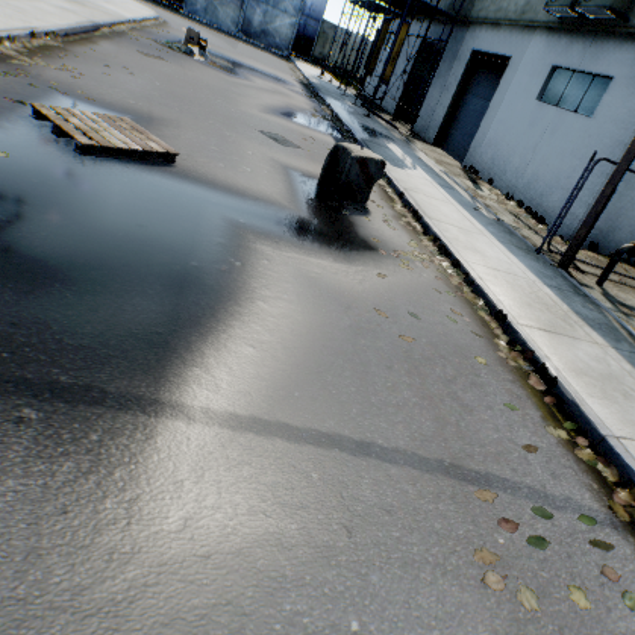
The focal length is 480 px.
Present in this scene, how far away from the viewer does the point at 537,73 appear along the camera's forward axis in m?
14.1

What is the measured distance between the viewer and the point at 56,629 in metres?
2.02

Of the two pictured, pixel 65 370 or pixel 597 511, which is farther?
pixel 597 511

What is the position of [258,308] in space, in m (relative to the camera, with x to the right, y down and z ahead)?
(-0.51, -0.09, 4.50)

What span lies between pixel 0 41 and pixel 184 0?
111 feet

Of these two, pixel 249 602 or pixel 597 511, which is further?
pixel 597 511

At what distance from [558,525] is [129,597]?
8.98ft

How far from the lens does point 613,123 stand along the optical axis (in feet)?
35.2

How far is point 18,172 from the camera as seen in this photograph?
528 centimetres

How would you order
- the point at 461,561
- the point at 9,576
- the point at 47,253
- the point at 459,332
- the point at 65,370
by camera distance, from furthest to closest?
1. the point at 459,332
2. the point at 47,253
3. the point at 65,370
4. the point at 461,561
5. the point at 9,576

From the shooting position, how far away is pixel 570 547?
313 cm

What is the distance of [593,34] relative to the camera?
471 inches

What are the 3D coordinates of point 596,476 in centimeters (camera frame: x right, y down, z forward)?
(240, 136, 391)

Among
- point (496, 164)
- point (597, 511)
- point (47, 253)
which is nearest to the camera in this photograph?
point (597, 511)

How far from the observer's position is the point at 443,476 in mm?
3356

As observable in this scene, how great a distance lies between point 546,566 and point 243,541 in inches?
75.2

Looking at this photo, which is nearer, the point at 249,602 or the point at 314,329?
the point at 249,602

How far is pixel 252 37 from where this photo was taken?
38627 mm

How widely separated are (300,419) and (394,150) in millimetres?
13031

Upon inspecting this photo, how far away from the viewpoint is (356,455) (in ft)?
10.8

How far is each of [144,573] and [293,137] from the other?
36.4ft

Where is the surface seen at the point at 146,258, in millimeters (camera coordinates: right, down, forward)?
(-1514, -546, 4625)

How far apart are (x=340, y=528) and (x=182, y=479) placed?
2.96ft
